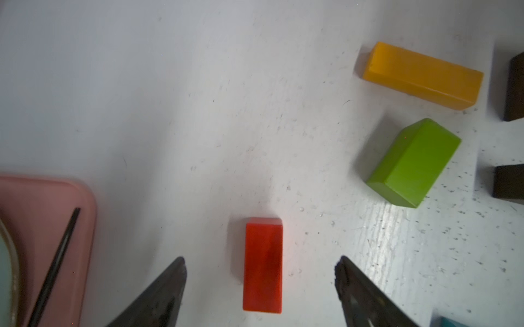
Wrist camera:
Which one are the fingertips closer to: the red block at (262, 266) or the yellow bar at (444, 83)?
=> the red block
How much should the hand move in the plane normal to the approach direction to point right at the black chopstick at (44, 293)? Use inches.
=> 8 inches left, then 4 inches down
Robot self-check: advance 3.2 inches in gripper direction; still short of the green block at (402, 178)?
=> no
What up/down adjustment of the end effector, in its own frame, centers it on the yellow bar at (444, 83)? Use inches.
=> 3 inches up
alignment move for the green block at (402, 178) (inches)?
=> 4 inches right, 1 inch up
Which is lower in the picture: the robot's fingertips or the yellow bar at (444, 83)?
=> the robot's fingertips
